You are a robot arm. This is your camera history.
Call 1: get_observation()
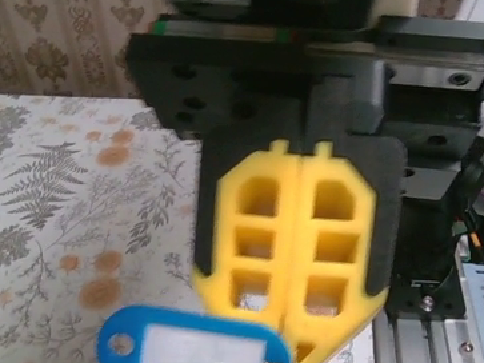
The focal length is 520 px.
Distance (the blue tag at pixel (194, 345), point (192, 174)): 20.0 in.
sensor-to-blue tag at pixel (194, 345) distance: 4.8 in.
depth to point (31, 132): 27.7 in.
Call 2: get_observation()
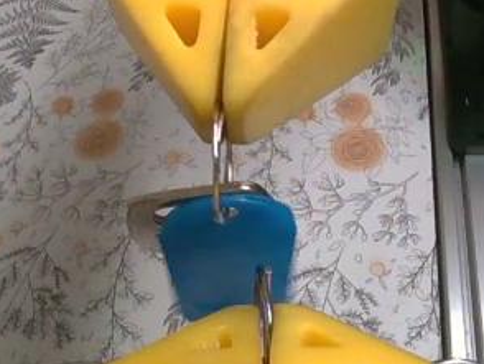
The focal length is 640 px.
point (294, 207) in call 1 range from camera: 5.1 in.
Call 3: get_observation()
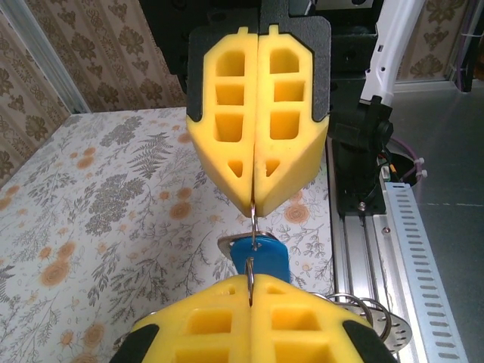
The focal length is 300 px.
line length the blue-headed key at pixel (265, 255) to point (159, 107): 33.2 in.
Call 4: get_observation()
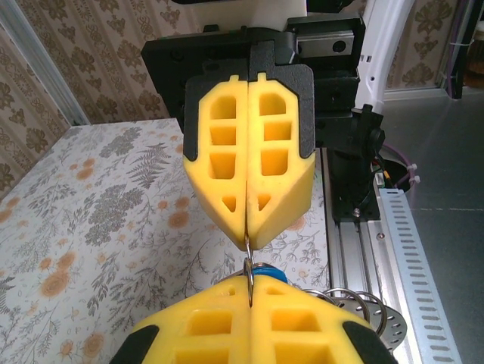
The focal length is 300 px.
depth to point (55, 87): 32.9 in.
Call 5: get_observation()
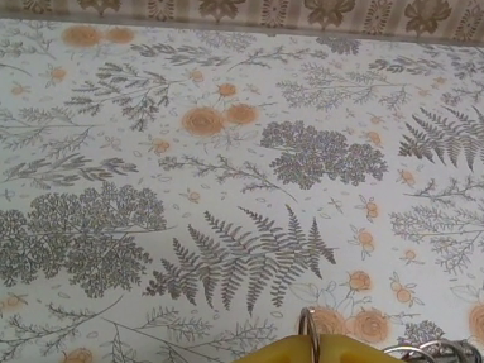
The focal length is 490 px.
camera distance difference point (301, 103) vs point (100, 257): 5.4 in.
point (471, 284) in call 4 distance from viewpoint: 14.6 in.
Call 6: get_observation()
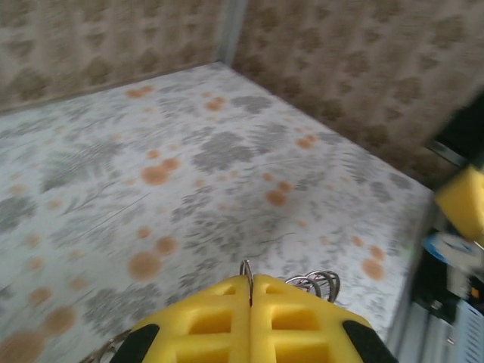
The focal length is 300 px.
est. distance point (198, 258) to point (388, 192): 18.2 in.
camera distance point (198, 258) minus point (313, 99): -17.2 in.
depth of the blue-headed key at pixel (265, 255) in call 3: 4.3 in.
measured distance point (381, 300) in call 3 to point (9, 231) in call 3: 25.4 in.
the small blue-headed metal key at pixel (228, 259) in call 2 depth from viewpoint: 4.2 in.
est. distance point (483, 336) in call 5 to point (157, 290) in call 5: 10.5 in.
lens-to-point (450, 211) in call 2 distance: 16.9 in.
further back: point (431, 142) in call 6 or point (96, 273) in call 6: Point (96, 273) in call 6.
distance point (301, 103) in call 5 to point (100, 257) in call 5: 10.5 in.
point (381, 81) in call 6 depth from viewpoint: 28.6 in.
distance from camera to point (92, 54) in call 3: 30.7 in.
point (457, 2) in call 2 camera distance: 17.7 in.
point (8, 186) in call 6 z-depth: 16.5 in.
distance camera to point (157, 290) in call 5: 15.3 in.
